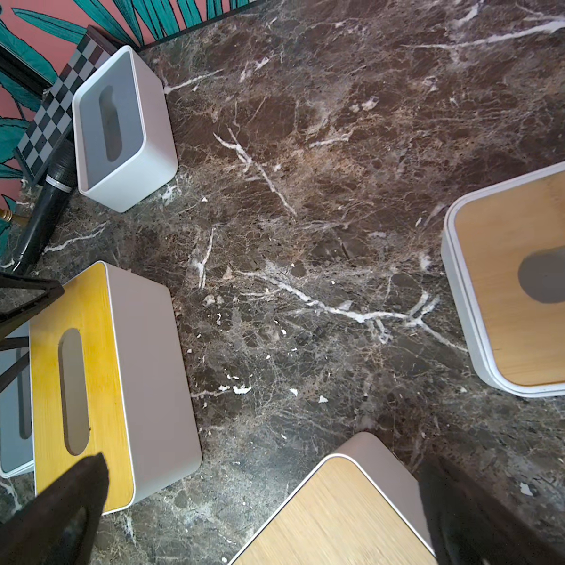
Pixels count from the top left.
the bamboo-lidded tissue box @ (112, 405) distance (gripper tips) = 8.7 inches.
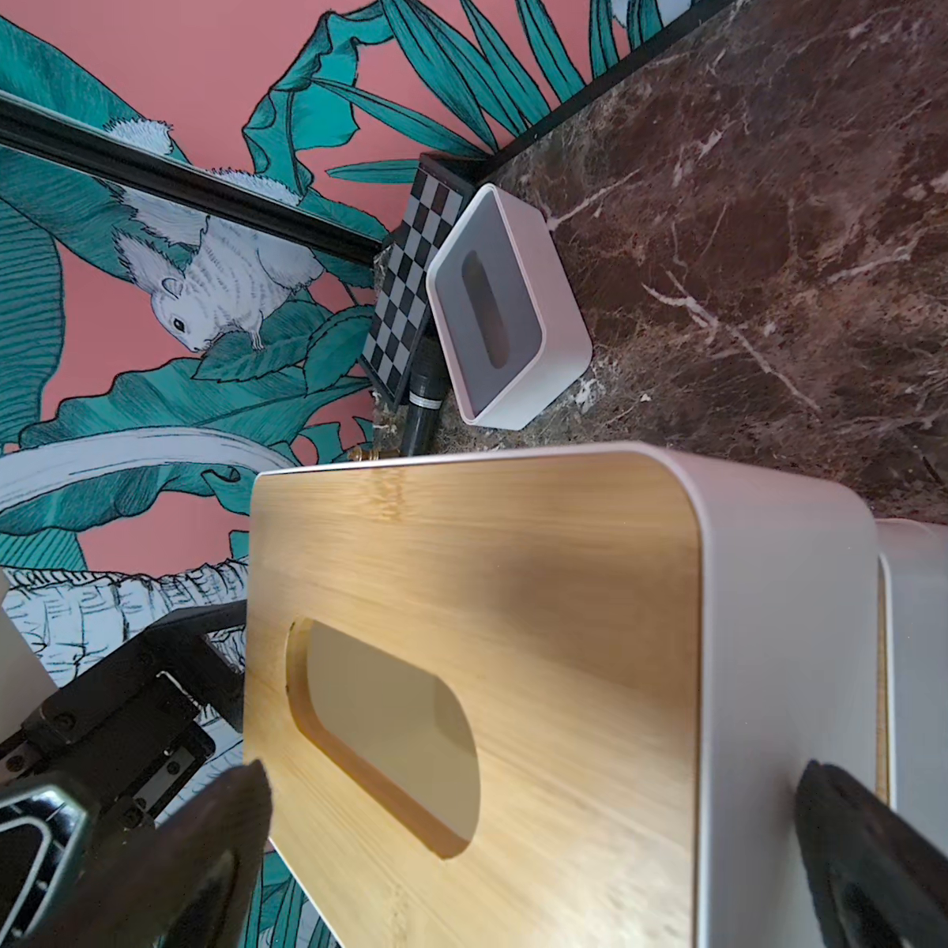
the bamboo-lidded tissue box @ (562, 643) distance (gripper tips) = 1.0 inches.
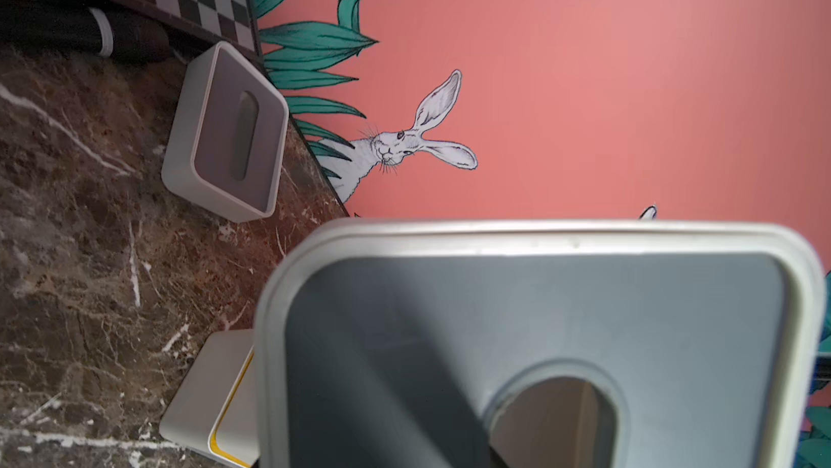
the grey-lidded tissue box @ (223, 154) distance (gripper tips) = 15.9 inches.
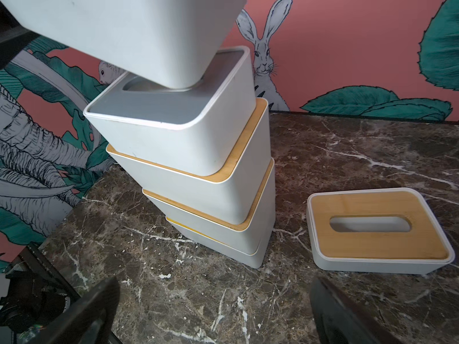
the bamboo-lidded tissue box @ (374, 231) distance (gripper tips) = 15.0 inches.
